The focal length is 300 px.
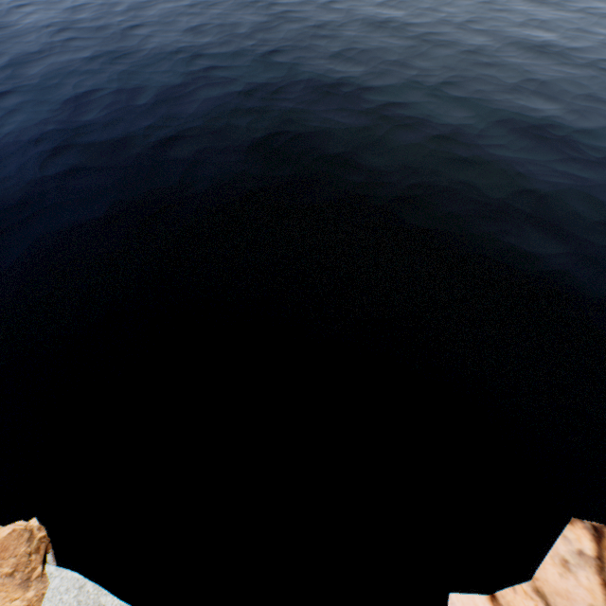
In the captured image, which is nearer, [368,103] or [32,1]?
[368,103]

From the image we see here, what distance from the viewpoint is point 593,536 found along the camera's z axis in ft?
37.8

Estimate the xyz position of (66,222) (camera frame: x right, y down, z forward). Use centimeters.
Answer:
(-1622, -556, 2080)

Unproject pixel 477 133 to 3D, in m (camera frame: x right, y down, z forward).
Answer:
(15.62, -15.20, 27.09)

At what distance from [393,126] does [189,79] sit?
22.2m

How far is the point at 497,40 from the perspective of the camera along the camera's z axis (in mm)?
38500

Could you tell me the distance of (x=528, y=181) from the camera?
23.5 metres

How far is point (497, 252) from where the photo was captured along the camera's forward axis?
19594 millimetres

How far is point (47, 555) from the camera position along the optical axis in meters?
11.4

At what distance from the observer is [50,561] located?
11344 mm

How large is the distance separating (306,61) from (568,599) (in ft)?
151

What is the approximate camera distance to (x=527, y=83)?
3219 centimetres

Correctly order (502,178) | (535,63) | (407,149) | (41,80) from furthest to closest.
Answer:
1. (535,63)
2. (41,80)
3. (407,149)
4. (502,178)

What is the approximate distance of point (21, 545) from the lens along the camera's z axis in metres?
11.0

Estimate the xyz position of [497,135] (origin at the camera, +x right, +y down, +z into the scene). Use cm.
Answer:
(1727, -1483, 2689)

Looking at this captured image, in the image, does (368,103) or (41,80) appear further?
(41,80)

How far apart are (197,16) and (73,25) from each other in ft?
52.7

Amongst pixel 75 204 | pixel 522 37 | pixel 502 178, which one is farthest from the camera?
pixel 522 37

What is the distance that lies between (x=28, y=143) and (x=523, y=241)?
39.4 m

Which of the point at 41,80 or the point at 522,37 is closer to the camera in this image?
the point at 41,80

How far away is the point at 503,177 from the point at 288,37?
33065 millimetres

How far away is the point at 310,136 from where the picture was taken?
26.5m

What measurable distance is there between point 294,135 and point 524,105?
75.6 feet
